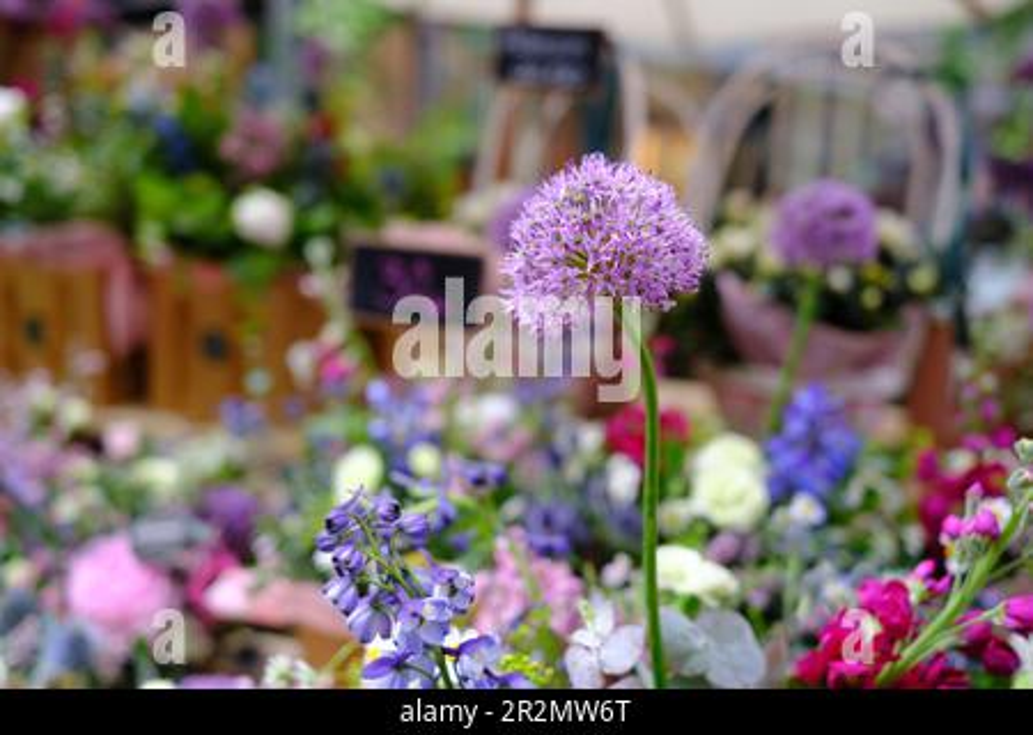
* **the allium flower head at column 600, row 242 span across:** 10cm.
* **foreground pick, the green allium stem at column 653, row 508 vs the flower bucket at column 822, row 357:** The green allium stem.
